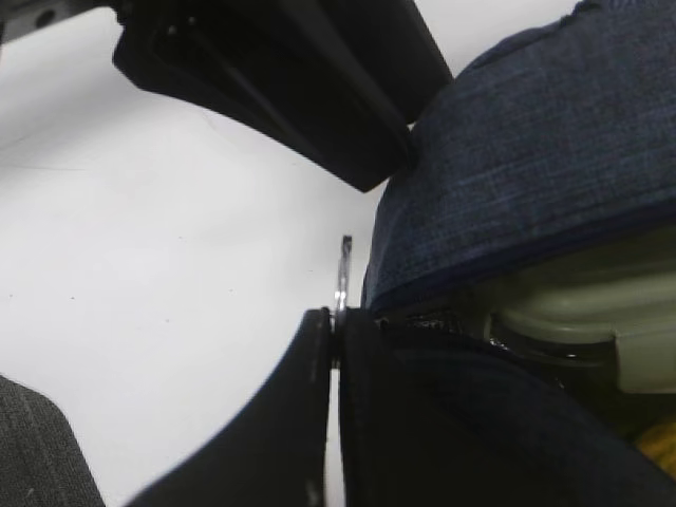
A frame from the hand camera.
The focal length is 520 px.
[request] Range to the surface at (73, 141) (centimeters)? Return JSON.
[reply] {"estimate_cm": 37.8}
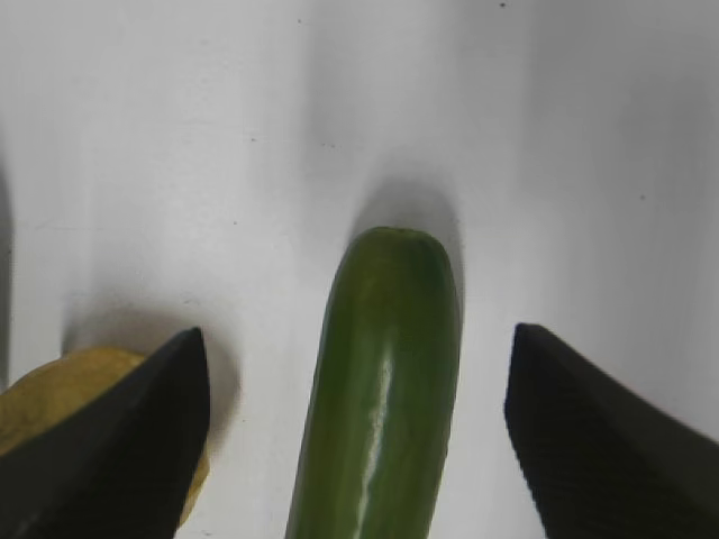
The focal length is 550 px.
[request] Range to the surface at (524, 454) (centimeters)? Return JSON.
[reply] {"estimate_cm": 11.2}
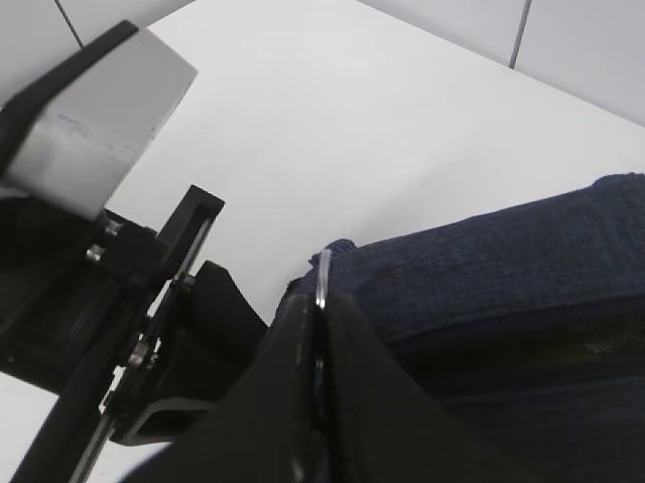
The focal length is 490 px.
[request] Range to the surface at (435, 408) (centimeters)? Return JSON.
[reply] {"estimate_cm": 7.3}
